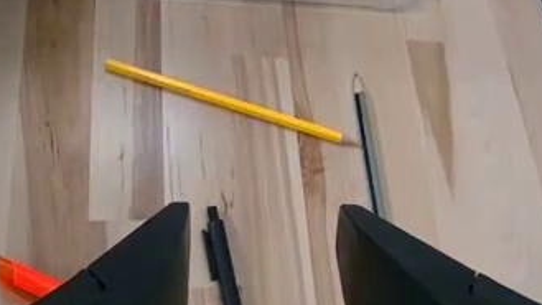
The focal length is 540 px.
Question: I want to know how far the spot at pixel column 468, row 122 is from the camera. I need it in millimetres. Digits only.
Answer: 399

Question: Tell me the distance between the spot at pixel column 228, row 183 and the spot at pixel column 275, row 58. I need it in millimetres. Digits only.
Answer: 98

Question: Please report the distance between the lens and the spot at pixel column 221, row 274. I need it in millimetres. Digits only.
Answer: 308

Question: I'm trying to figure out if the spot at pixel column 9, row 157 or the spot at pixel column 516, row 190 is closer to the camera. Which?
Answer: spot at pixel column 9, row 157

Question: Is the spot at pixel column 228, row 183 more distant from the camera than 170mm?
Answer: Yes.

Question: How long would a straight line from the spot at pixel column 257, row 152 to the spot at pixel column 221, row 274 be (millimetres)? Digits only.
Answer: 82

Question: Any idea how far the spot at pixel column 516, row 190 is from the spot at pixel column 9, row 157 (millimetres)? Digits only.
Answer: 338

Question: how far away is the spot at pixel column 275, row 58 from the camera in this shot
I need it in millimetres. Digits only.
Answer: 373

